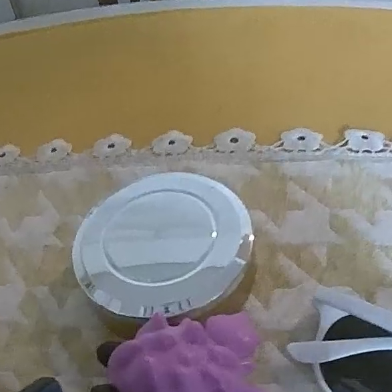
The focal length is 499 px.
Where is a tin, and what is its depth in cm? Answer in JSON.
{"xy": [164, 248], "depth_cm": 19.8}
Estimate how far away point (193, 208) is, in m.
0.209
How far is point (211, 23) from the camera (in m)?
0.344
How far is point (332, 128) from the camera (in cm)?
26.3
